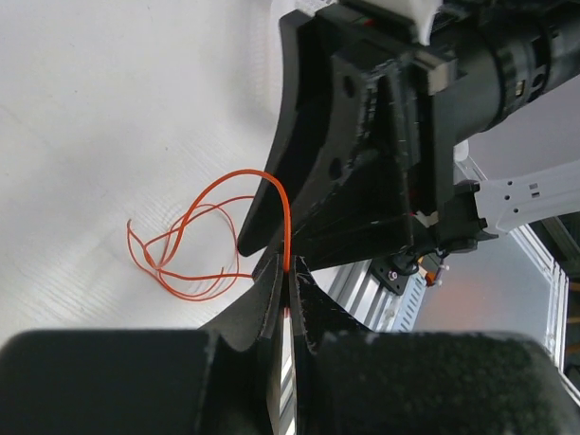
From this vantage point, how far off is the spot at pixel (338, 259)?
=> 0.188 m or so.
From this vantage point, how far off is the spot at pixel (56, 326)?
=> 0.308 m or so.
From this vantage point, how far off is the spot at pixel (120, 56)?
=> 0.404 m or so.
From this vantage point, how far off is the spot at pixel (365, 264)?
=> 0.542 m or so.
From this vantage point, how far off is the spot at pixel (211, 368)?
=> 0.038 m or so.
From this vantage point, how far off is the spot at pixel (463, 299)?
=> 0.663 m or so.
